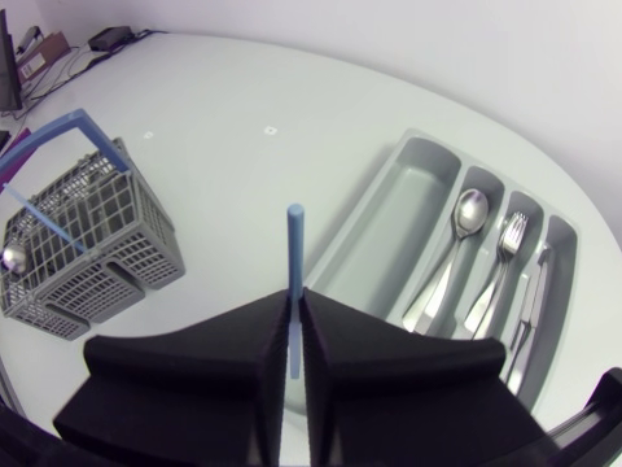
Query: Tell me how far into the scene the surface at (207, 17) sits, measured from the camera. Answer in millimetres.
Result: Approximately 629mm.
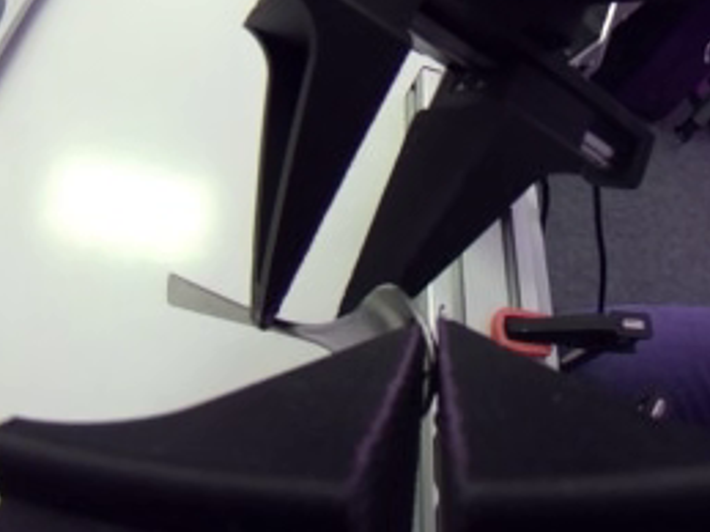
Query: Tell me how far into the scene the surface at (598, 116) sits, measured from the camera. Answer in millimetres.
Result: Approximately 172mm.
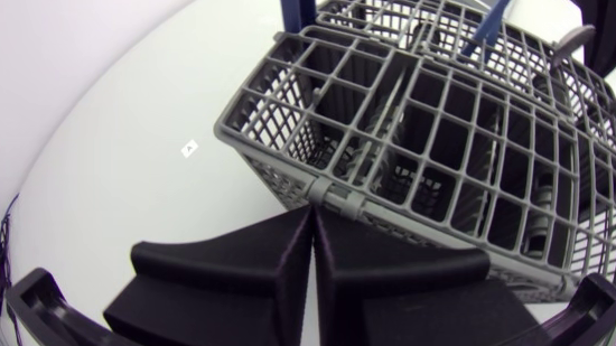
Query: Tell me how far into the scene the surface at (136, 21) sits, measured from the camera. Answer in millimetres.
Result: Approximately 376mm.
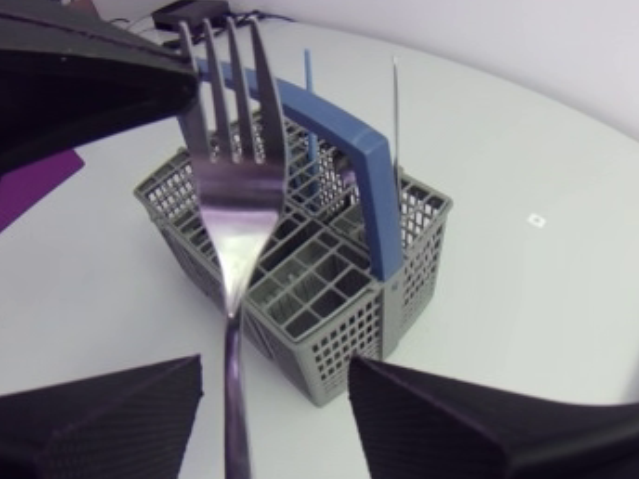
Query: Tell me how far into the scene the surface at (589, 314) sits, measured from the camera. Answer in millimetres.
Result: Approximately 329mm.
